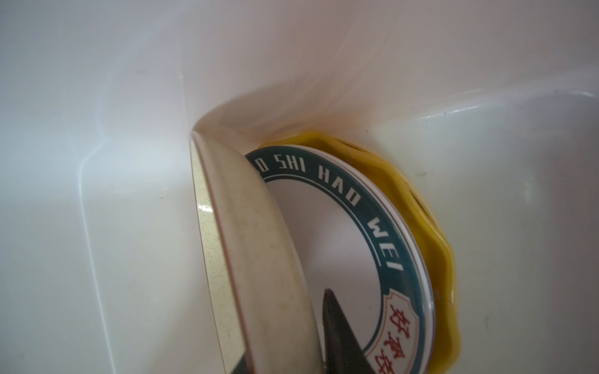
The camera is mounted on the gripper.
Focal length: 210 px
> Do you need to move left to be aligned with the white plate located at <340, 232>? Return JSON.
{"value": false}
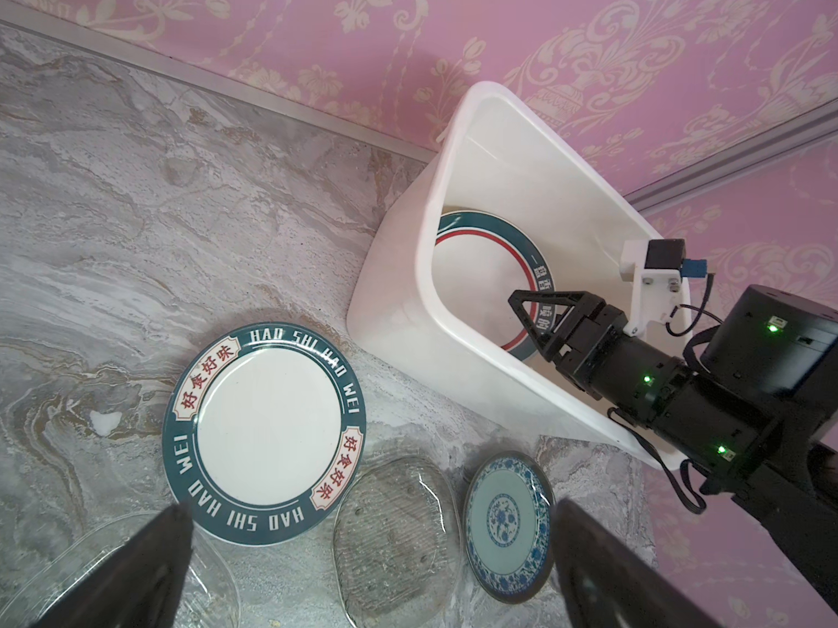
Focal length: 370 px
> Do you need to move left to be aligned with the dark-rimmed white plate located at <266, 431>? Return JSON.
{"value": true}
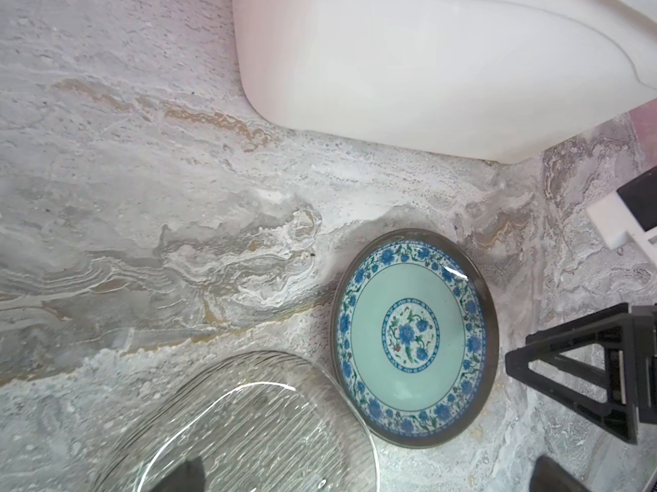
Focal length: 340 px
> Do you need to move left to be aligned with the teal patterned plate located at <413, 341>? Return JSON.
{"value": false}
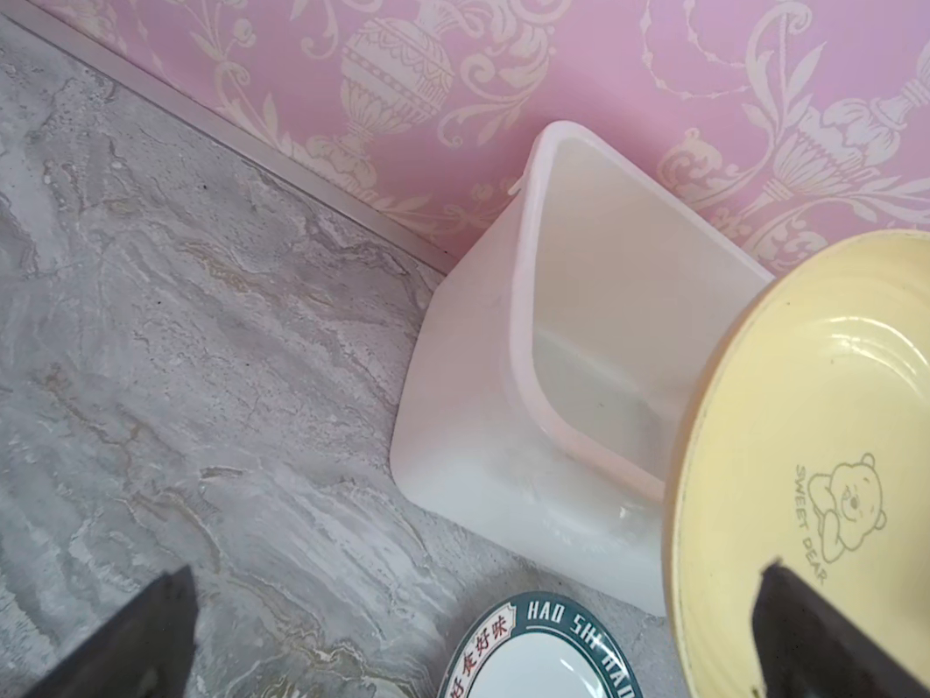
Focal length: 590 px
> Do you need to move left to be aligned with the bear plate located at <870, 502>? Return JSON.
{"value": false}
